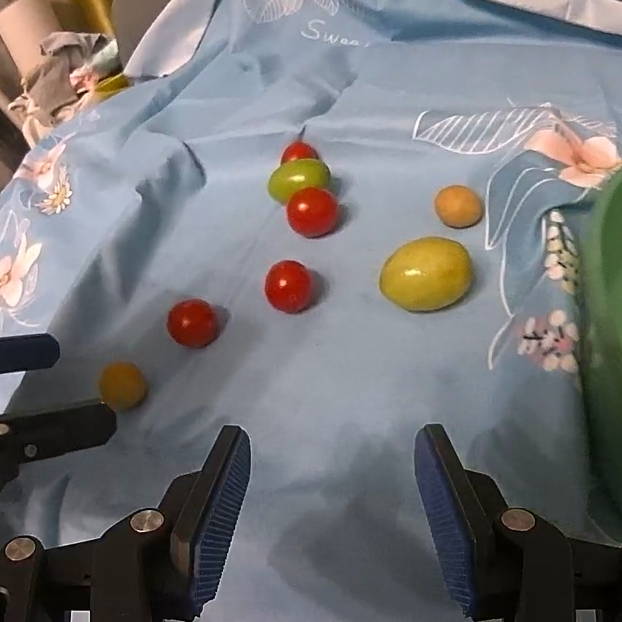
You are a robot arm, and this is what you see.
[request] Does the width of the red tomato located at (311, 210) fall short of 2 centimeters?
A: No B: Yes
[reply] A
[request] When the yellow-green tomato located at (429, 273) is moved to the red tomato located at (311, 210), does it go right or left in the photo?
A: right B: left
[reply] B
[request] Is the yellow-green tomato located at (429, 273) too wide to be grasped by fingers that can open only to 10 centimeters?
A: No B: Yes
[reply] A
